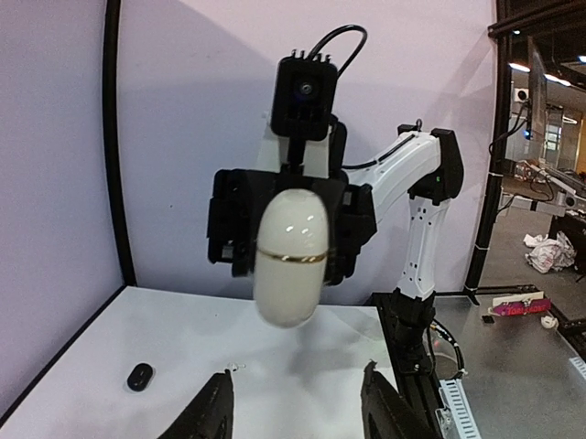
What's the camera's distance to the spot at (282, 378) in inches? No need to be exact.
22

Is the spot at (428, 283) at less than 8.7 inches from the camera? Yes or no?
No.

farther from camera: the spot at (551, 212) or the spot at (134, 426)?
spot at (551, 212)

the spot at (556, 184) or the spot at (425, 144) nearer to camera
spot at (425, 144)

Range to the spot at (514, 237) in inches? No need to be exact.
131

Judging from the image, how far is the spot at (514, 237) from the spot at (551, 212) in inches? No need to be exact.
138

